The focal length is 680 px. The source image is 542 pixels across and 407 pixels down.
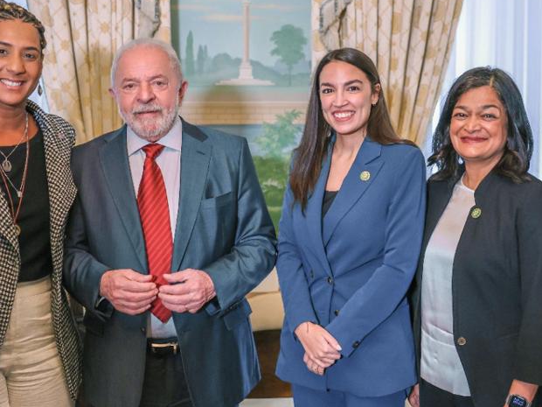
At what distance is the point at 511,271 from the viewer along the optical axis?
5.71 ft

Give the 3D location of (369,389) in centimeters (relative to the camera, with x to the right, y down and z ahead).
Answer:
(28, 52, 190)

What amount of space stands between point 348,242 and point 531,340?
0.56 metres

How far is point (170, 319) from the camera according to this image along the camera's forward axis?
2.03 m

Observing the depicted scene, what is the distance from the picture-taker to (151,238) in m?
2.04

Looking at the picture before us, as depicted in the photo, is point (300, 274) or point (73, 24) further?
point (73, 24)

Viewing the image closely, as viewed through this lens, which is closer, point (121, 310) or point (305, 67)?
point (121, 310)

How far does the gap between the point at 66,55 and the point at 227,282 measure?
5.95ft

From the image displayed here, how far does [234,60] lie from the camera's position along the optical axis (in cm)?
340

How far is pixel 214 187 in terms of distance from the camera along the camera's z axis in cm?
208

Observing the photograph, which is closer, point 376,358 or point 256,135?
point 376,358

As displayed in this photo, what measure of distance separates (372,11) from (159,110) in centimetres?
151

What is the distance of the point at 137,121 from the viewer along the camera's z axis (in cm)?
204

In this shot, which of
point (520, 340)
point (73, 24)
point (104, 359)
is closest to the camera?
point (520, 340)

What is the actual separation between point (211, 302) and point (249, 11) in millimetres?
1830

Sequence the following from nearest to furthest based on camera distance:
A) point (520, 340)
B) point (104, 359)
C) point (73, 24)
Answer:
point (520, 340) → point (104, 359) → point (73, 24)

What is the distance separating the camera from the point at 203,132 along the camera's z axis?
2147 mm

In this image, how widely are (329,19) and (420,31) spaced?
446 mm

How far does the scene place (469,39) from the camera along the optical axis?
10.8ft

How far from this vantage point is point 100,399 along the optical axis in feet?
6.66

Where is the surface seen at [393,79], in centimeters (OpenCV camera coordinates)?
(59, -59, 319)

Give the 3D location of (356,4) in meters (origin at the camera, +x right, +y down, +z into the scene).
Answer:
(0.40, -0.94, 3.16)

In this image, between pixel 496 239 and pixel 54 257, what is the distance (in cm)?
124
